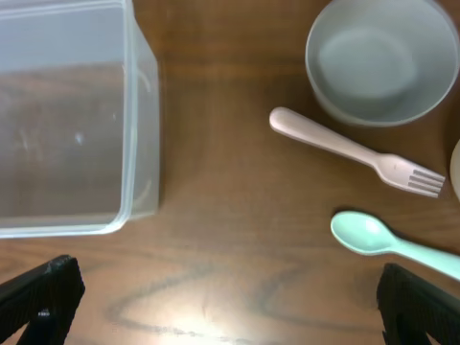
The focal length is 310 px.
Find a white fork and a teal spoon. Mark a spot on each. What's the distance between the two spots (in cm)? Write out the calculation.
White fork: at (402, 172), depth ≈ 27.4 cm
Teal spoon: at (360, 231), depth ≈ 27.1 cm
Offset in the image plane ≈ 6.4 cm
Depth offset = 27.4 - 27.1 = 0.3 cm
Distance = √(offset in the image plane² + depth offset²) = √(6.4² + 0.3²) = 6.4 cm
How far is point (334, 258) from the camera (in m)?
0.278
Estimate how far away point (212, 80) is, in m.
0.312
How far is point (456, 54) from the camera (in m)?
0.239
